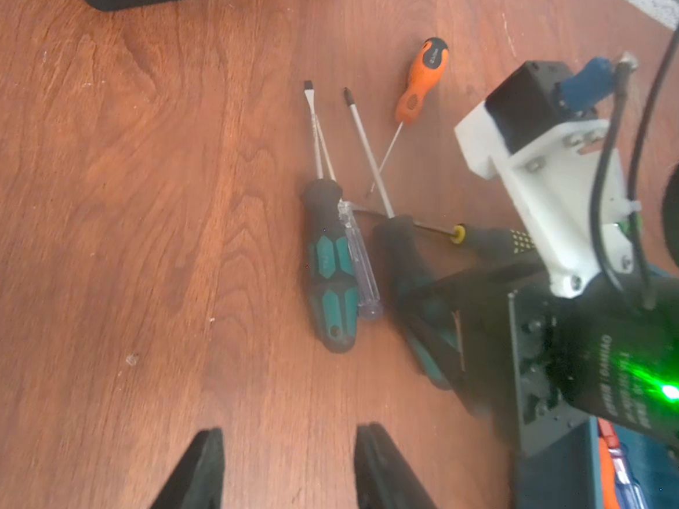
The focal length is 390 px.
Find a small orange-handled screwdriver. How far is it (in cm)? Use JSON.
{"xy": [431, 61], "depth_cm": 32.3}
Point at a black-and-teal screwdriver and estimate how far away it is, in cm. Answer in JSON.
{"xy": [334, 288], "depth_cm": 22.9}
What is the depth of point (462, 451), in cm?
26.2
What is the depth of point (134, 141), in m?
0.236
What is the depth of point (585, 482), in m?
0.226
